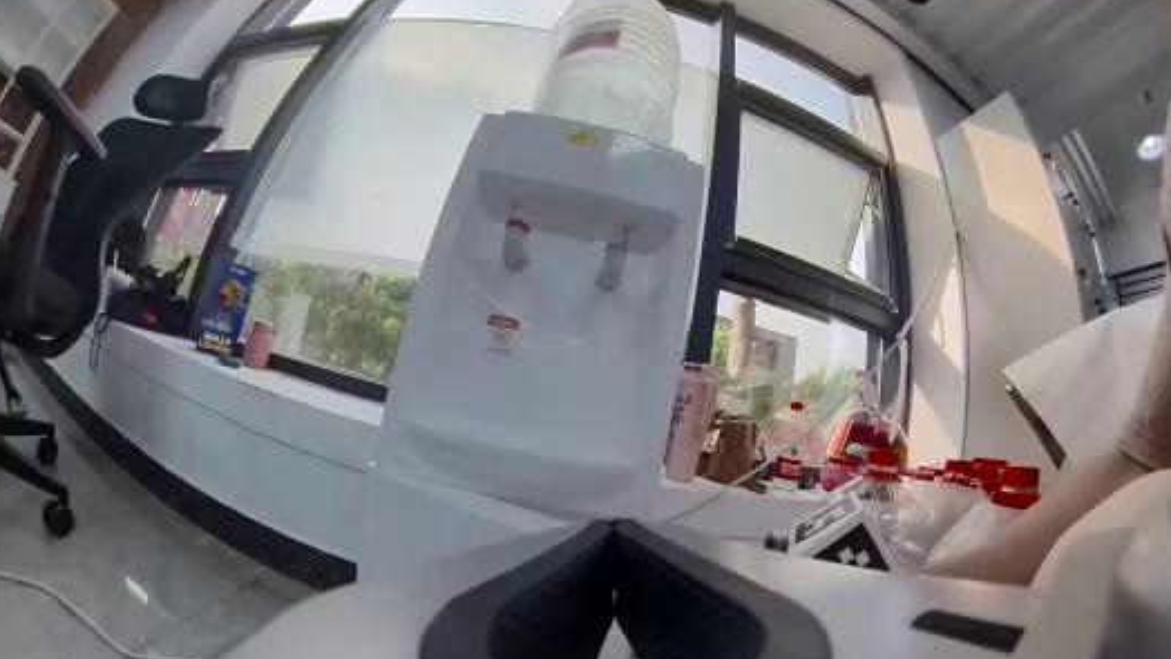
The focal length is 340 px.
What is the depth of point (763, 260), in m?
1.040
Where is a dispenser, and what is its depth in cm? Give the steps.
Position in the image: (546, 309)
Edge pixels: (413, 288), (683, 339)
Apparent size = sqrt((683 - 413)**2 + (339 - 288)**2) = 275 px
True size ~ 30.0 cm
Depth = focal length * true size / apparent size = 340 * 30.0 / 275 = 37.1 cm
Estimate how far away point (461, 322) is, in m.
0.348
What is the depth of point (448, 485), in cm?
30.5
